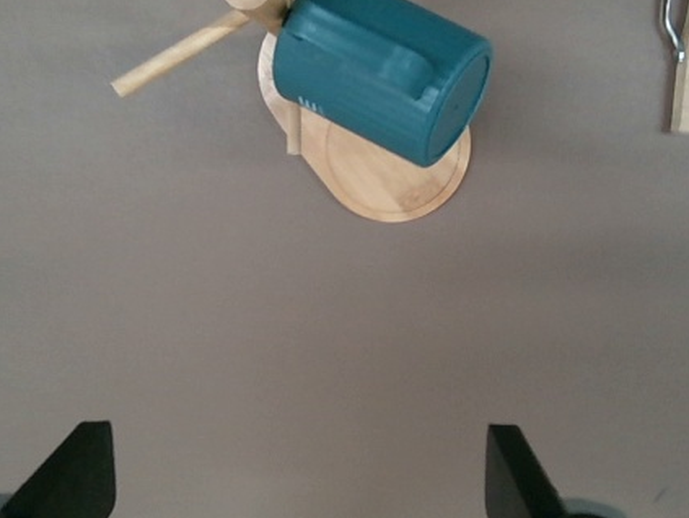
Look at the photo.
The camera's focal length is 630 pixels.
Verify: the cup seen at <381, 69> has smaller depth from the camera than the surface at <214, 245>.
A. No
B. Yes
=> B.
